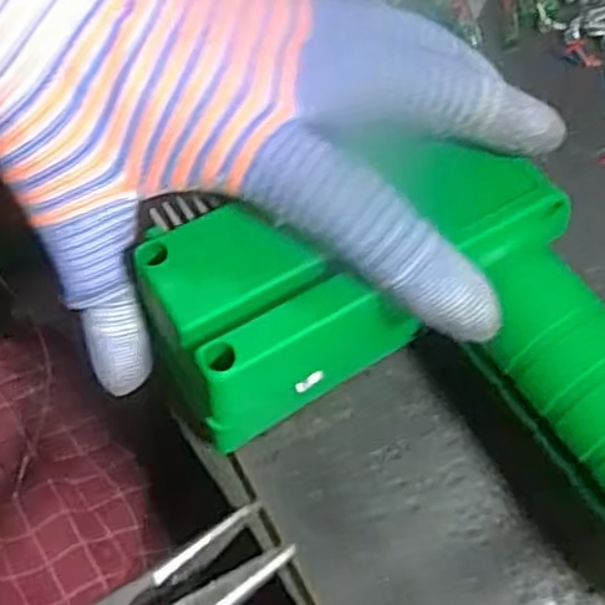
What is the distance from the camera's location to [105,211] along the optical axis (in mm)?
211

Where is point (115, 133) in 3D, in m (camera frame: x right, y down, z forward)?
(-0.047, -0.043, 0.199)

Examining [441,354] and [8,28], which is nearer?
[8,28]

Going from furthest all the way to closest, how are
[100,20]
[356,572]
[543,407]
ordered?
1. [356,572]
2. [543,407]
3. [100,20]

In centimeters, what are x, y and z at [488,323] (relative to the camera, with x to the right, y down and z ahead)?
(4.3, 0.4, 19.7)

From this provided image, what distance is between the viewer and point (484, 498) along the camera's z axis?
0.815 ft

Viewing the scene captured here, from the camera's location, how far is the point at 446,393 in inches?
10.12

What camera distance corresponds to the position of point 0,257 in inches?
39.39

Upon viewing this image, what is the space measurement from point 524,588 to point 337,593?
0.051 meters

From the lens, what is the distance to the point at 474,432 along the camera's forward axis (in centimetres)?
25.4

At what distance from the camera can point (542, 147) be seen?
220 millimetres

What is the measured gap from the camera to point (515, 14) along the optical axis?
0.315 m

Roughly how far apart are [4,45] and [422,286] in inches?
4.70

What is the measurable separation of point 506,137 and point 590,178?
0.282 ft

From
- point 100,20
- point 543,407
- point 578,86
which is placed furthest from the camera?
point 578,86

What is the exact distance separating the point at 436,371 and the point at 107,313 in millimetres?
102

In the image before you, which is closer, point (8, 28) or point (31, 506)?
point (8, 28)

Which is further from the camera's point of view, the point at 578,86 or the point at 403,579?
the point at 578,86

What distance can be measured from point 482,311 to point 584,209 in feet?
0.359

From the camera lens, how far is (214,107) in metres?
0.197

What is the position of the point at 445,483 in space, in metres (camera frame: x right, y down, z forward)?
(0.040, 0.051, 0.249)

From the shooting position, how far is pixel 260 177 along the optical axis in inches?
7.67
